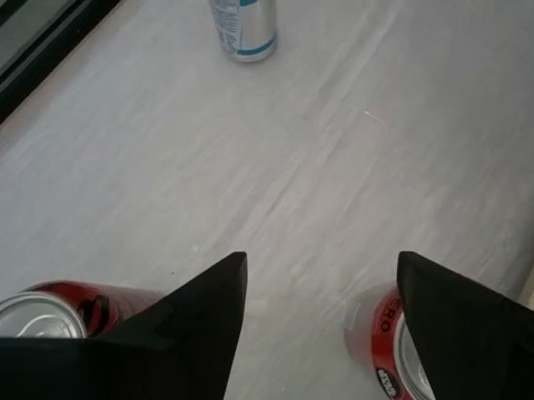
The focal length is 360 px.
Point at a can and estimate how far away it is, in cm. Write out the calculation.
Position in the image: (250, 35)
Edges: (217, 31), (276, 31)
Span in the image = 276 − 217 = 59 px
Physical span ≈ 4.8 cm
Distance = focal length × physical span / span in the image = 360 × 4.8 / 59 = 29.3 cm
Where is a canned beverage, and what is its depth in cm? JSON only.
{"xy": [62, 309], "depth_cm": 14.6}
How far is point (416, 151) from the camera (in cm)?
29.6
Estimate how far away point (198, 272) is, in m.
0.27
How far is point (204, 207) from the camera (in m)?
0.29
